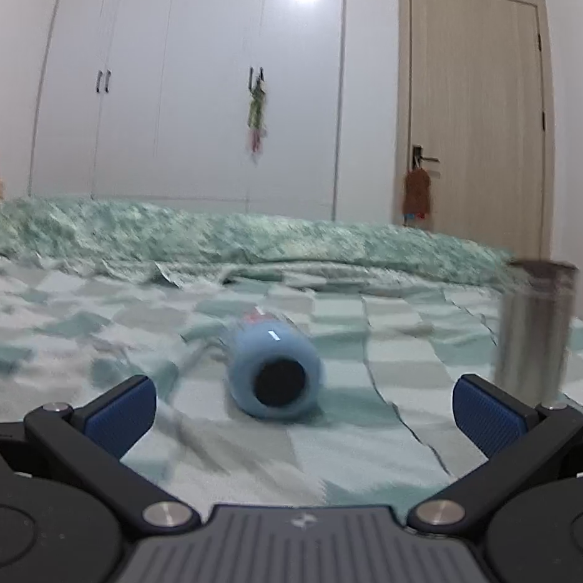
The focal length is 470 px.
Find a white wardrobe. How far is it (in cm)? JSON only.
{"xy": [196, 52], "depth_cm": 227.6}
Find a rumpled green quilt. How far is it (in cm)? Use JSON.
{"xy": [214, 235], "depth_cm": 122.4}
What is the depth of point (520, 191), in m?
2.36
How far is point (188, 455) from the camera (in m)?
0.29
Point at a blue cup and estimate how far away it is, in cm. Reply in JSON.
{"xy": [276, 370], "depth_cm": 37.3}
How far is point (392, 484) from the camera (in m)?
0.27
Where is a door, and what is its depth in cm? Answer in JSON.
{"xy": [476, 115], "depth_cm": 232.4}
